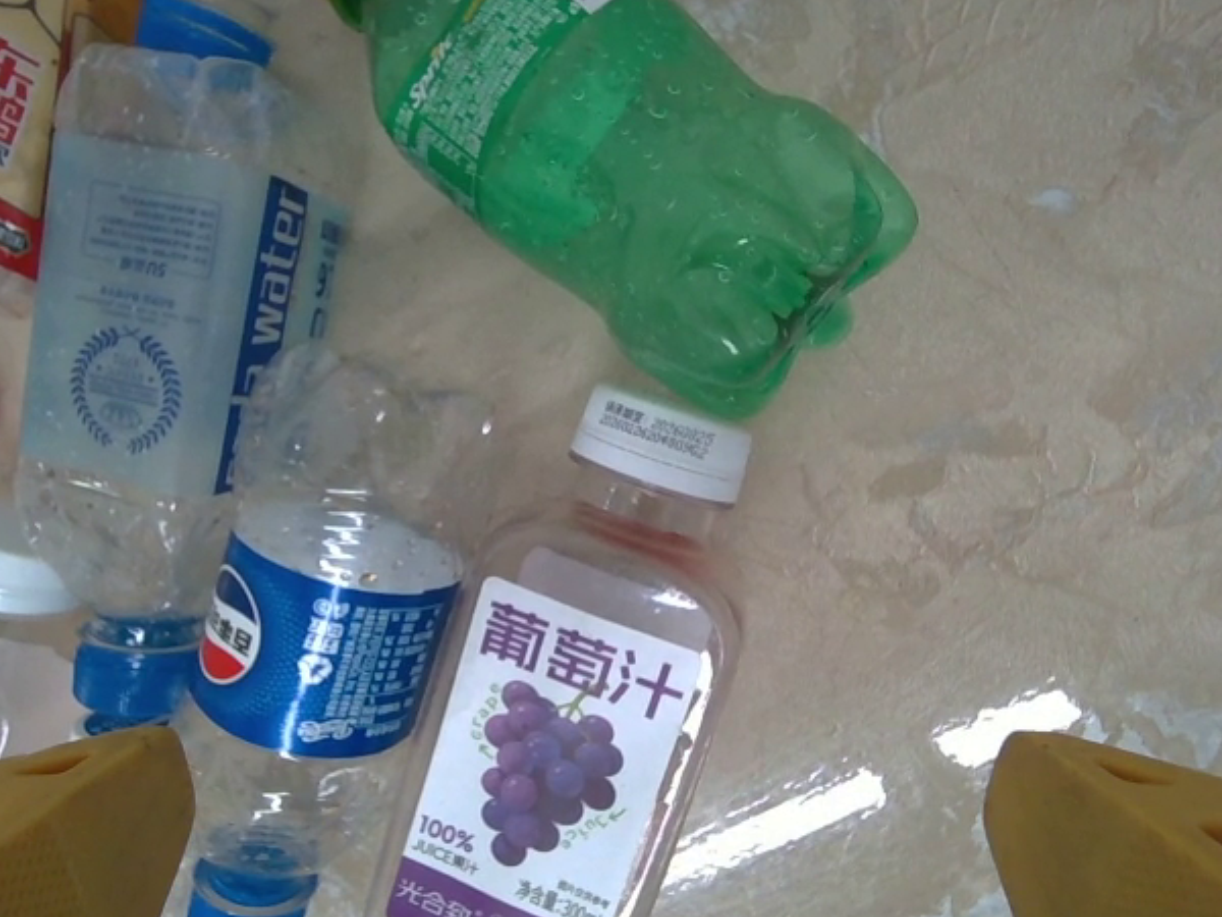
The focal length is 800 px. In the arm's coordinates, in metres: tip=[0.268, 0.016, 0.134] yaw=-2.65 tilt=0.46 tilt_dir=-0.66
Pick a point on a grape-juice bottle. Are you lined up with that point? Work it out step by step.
Grape-juice bottle: at (579, 691)
Where the gripper would land: (663, 616)
Error right in the image: about -0.019 m
Error up in the image: about -0.018 m
Image right, in the arm's axes = (cos(yaw), sin(yaw)) = (cos(-2.65), sin(-2.65)) = (-0.882, -0.472)
Image up, in the arm's axes = (-sin(yaw), cos(yaw)) = (0.472, -0.882)
Move = error right * image right + error up * image up = -0.019 * (-0.882, -0.472) + (-0.018) * (0.472, -0.882) = (0.008, 0.025) m
Target = tip + move = (0.268, 0.016) + (0.008, 0.025) = (0.276, 0.041) m
Distance to move = sqrt(0.008^2 + 0.025^2) = 0.026 m
Lined up (within 0.02 m)? 0.026 >= 0.02, so no
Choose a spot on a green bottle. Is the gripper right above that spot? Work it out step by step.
Green bottle: at (711, 208)
Where the gripper would land: (663, 616)
Error right in the image: about 0.011 m
Error up in the image: about 0.079 m
Image right, in the arm's axes = (cos(yaw), sin(yaw)) = (cos(-2.65), sin(-2.65)) = (-0.882, -0.472)
Image up, in the arm's axes = (-sin(yaw), cos(yaw)) = (0.472, -0.882)
Move = error right * image right + error up * image up = 0.011 * (-0.882, -0.472) + 0.079 * (0.472, -0.882) = (0.028, -0.075) m
Target = tip + move = (0.268, 0.016) + (0.028, -0.075) = (0.296, -0.059) m
Distance to move = sqrt(0.028^2 + (-0.075)^2) = 0.080 m
Lined up (within 0.02 m)? 0.080 >= 0.02, so no
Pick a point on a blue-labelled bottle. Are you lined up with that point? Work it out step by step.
Blue-labelled bottle: at (363, 488)
Where the gripper would land: (663, 616)
Error right in the image: about -0.061 m
Error up in the image: about 0.028 m
Image right, in the arm's axes = (cos(yaw), sin(yaw)) = (cos(-2.65), sin(-2.65)) = (-0.882, -0.472)
Image up, in the arm's axes = (-sin(yaw), cos(yaw)) = (0.472, -0.882)
Move = error right * image right + error up * image up = -0.061 * (-0.882, -0.472) + 0.028 * (0.472, -0.882) = (0.067, 0.004) m
Target = tip + move = (0.268, 0.016) + (0.067, 0.004) = (0.335, 0.020) m
Distance to move = sqrt(0.067^2 + 0.004^2) = 0.067 m
Lined up (within 0.02 m)? 0.067 >= 0.02, so no
